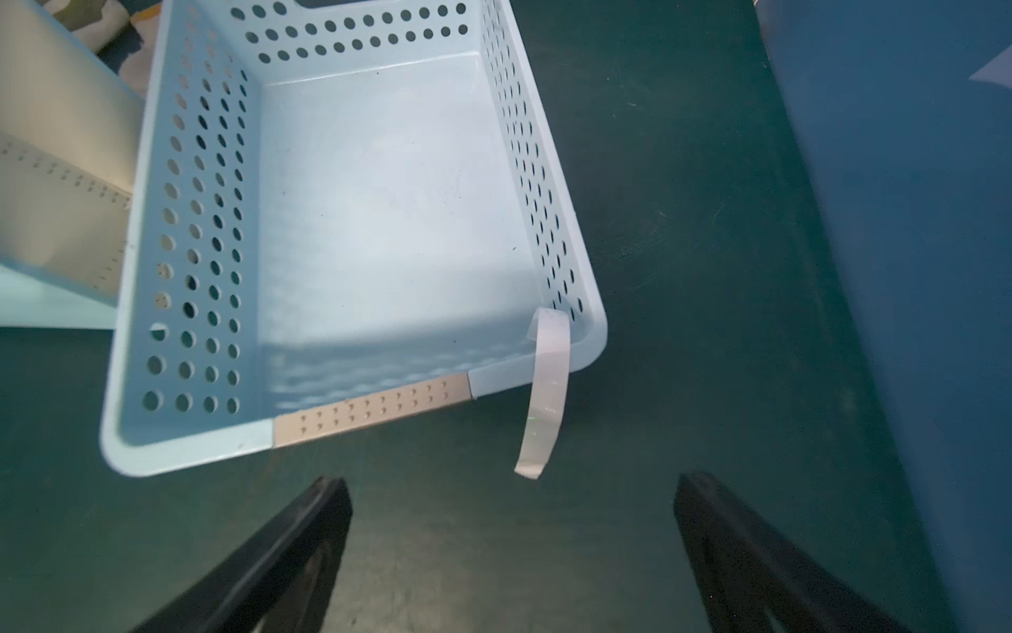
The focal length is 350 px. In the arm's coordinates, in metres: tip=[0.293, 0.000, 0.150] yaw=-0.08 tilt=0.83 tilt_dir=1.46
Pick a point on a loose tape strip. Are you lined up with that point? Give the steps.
Loose tape strip: pixel (547, 384)
Where the gripper would land if lowered straight down: (500, 468)
Offset right in the picture: about 0.019 m
Offset up in the picture: about 0.037 m
Picture right, in the arm's axes = (cos(yaw), sin(yaw)) = (cos(-0.08), sin(-0.08)) = (0.997, -0.080)
Picture up, in the arm's axes = (-sin(yaw), cos(yaw)) = (0.080, 0.997)
Move = offset right * picture right + offset up * picture up = 0.019 * (0.997, -0.080) + 0.037 * (0.080, 0.997) = (0.022, 0.035) m
Target = tip + move = (0.293, 0.000) + (0.022, 0.035) = (0.315, 0.035) m
Length of the move = sqrt(0.022^2 + 0.035^2) = 0.041 m
Lined up (within 0.02 m)? 0.041 >= 0.02, so no
